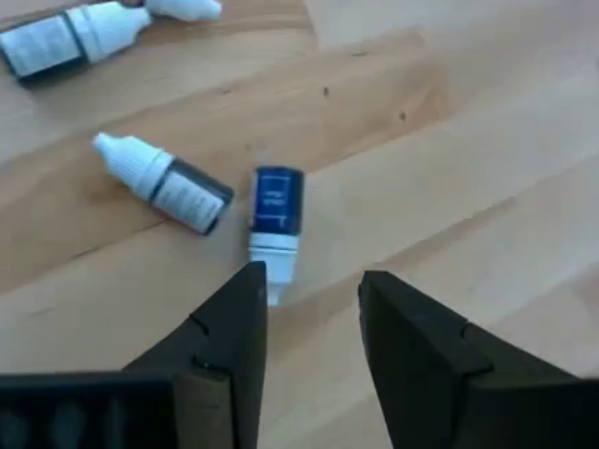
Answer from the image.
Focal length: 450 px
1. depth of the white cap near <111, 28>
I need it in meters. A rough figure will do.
0.15
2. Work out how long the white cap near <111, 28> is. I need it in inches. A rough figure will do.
1
